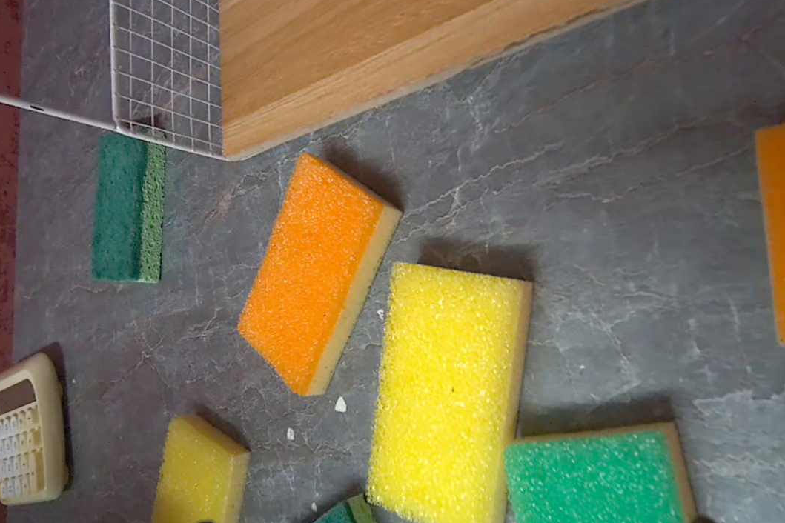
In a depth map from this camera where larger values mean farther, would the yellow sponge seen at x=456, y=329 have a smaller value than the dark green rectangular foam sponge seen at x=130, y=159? Yes
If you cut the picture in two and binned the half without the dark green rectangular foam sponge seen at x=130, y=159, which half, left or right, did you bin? Right
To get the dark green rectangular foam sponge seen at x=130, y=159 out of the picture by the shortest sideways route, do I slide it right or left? Left
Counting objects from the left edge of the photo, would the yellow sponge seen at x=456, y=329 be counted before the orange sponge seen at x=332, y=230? No
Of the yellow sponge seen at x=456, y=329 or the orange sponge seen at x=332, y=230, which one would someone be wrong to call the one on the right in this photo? The orange sponge
